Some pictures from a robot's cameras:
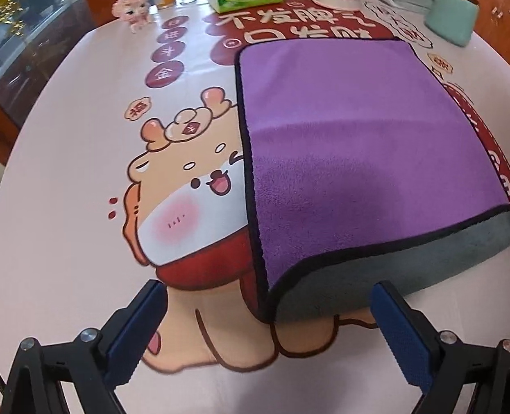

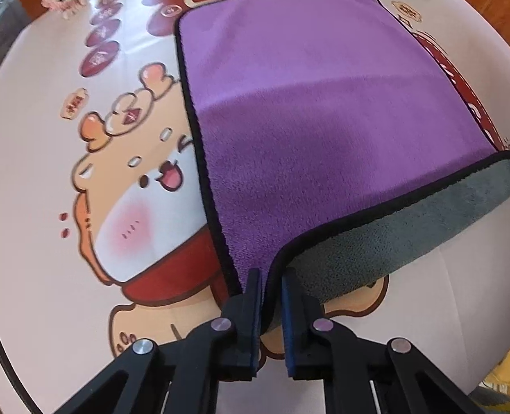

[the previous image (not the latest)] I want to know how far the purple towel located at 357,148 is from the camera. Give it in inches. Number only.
8.2
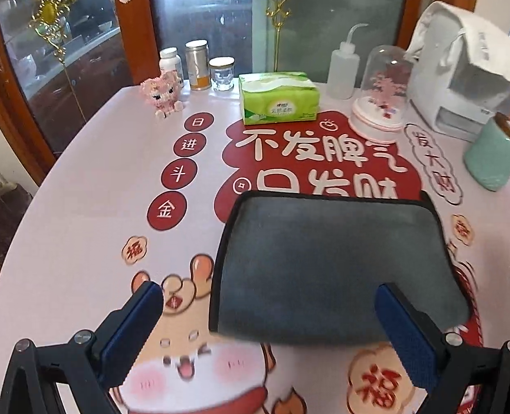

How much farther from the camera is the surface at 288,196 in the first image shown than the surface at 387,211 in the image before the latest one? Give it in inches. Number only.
1.7
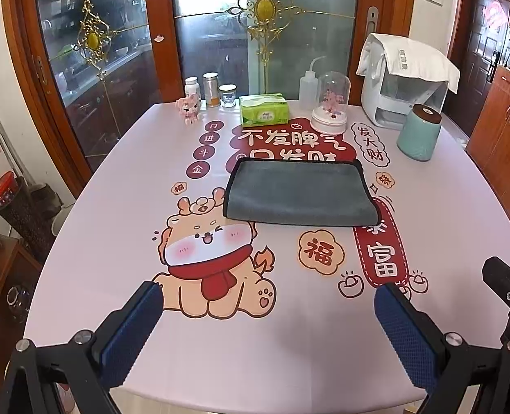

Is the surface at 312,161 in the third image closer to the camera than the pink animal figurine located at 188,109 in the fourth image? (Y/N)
Y
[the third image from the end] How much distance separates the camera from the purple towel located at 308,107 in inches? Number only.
7.2
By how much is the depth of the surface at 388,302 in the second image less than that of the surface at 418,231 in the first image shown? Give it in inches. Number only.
0.9
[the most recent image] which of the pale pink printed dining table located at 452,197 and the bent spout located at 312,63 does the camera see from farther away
bent spout
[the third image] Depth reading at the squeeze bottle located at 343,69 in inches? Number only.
17.6
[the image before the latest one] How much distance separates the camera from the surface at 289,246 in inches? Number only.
10.9
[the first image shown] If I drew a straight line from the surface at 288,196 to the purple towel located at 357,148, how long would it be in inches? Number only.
3.2
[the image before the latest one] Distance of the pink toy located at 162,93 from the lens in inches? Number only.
16.8
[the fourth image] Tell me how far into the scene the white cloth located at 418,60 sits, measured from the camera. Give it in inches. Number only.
20.1
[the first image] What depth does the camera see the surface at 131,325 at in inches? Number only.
3.0
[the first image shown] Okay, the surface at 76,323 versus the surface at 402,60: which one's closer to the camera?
surface at 76,323
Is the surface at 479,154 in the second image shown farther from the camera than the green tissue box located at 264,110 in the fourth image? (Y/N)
N
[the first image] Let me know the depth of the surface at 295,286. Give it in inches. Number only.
5.7
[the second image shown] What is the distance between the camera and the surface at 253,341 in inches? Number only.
2.9
